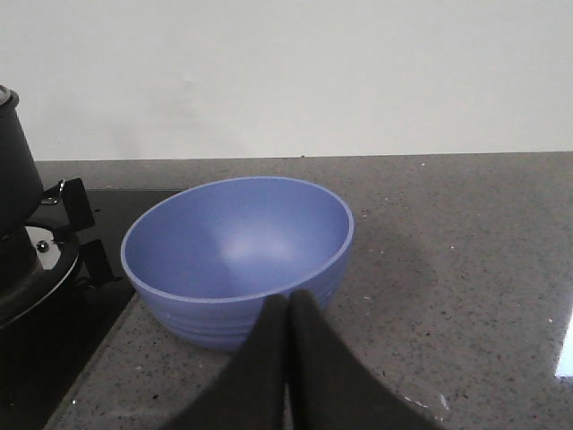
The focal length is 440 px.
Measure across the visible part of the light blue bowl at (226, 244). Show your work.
Physical size: about 14.4 cm
Edge pixels: (144, 302), (345, 204)
Size in pixels = sqrt((345 - 144)^2 + (302 - 204)^2) = 224 px
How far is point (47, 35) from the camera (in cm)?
54.7
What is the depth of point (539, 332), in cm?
28.5
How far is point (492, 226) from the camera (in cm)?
39.9
